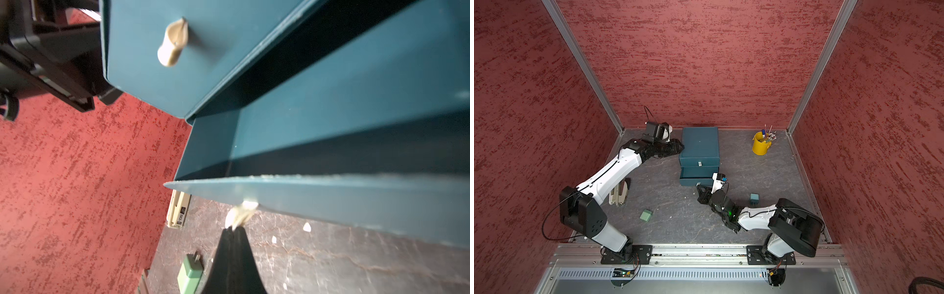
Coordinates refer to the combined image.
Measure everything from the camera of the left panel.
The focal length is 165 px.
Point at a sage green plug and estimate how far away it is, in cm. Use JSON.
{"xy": [190, 276], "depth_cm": 28.7}
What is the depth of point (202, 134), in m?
0.169
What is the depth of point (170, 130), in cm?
68.8
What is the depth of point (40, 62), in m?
0.126
